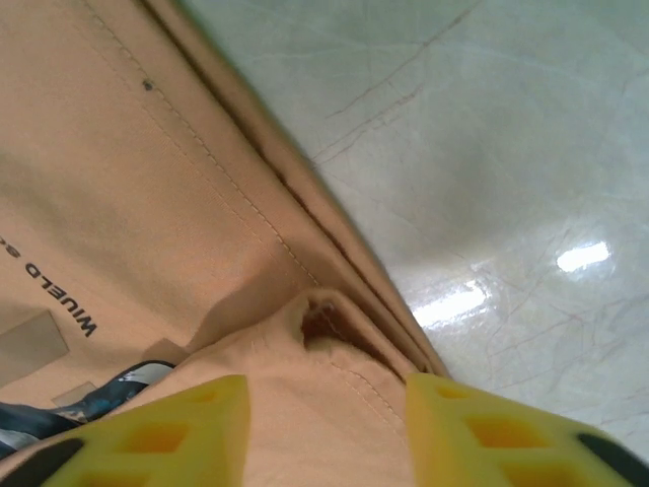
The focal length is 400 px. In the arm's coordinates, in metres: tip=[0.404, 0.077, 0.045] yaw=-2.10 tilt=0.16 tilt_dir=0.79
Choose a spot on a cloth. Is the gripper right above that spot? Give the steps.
Cloth: at (326, 374)
Going straight down, the gripper lands at: (339, 328)
Offset right in the image ≈ -0.004 m
Offset up in the image ≈ -0.016 m
Image right, in the arm's axes = (cos(yaw), sin(yaw)) = (cos(-2.10), sin(-2.10)) = (-0.505, -0.863)
Image up, in the arm's axes = (-sin(yaw), cos(yaw)) = (0.863, -0.505)
Move = offset right × image right + offset up × image up = -0.004 × (-0.505, -0.863) + (-0.016) × (0.863, -0.505) = (-0.012, 0.012) m
Target = tip + move = (0.404, 0.077) + (-0.012, 0.012) = (0.392, 0.089) m
Length of the move = √((-0.012)² + 0.012²) = 0.017 m
Lined up (within 0.02 m)? 0.017 < 0.02, so yes
